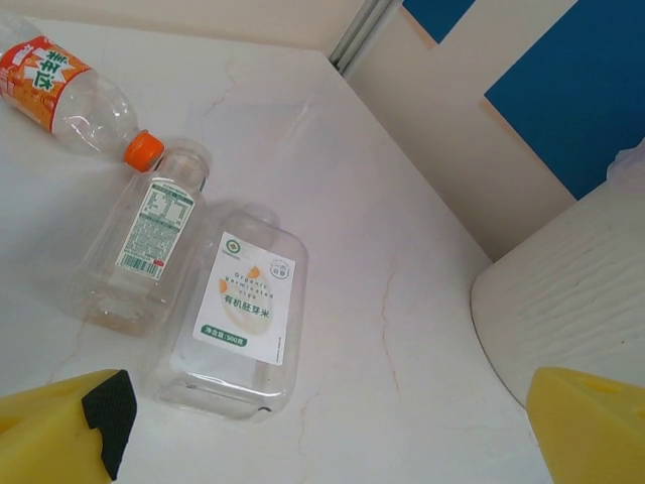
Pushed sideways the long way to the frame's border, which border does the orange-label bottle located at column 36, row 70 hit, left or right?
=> right
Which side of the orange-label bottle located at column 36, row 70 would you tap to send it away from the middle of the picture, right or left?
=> right
